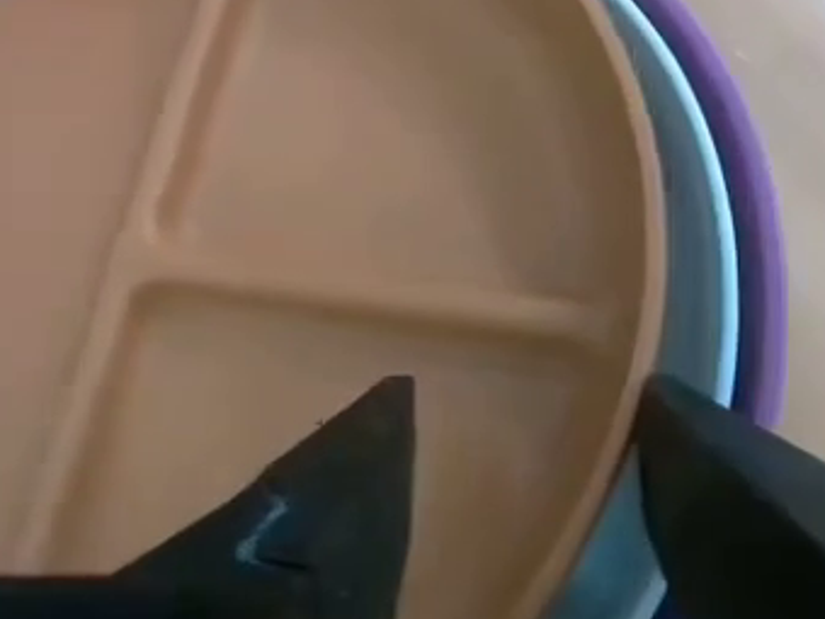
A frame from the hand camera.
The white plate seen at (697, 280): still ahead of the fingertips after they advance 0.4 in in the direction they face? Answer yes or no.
yes

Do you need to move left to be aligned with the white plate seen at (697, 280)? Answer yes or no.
no

